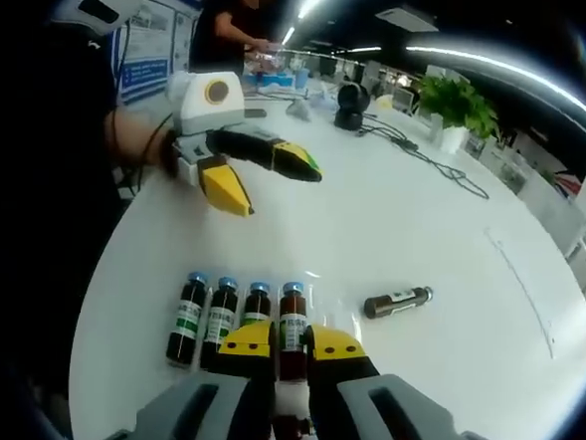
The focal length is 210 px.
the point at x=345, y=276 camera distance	18.1 cm
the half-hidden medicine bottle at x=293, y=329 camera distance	10.1 cm
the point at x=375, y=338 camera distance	13.5 cm
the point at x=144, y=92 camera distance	130.9 cm
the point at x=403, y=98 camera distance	285.9 cm
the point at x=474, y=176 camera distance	47.8 cm
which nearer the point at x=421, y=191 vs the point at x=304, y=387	the point at x=304, y=387
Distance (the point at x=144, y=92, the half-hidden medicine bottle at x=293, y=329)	221.0 cm
